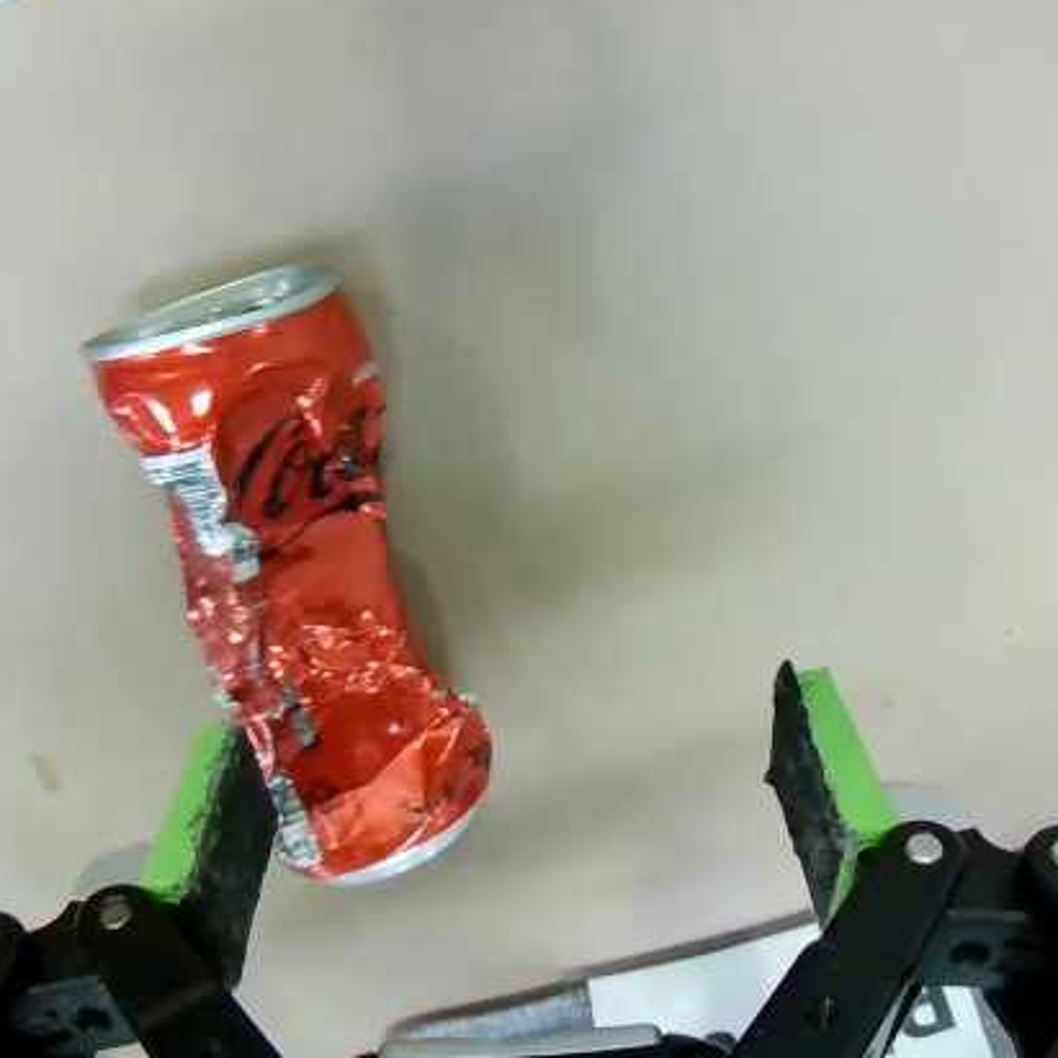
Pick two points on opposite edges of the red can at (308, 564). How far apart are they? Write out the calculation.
True span ≈ 12.9 cm
Edge pixels: (205, 294), (422, 859)
Span in the image = sqrt((422 - 205)^2 + (859 - 294)^2) = 605 px
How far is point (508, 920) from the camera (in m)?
0.249
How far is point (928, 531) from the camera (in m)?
0.209
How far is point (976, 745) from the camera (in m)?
0.230
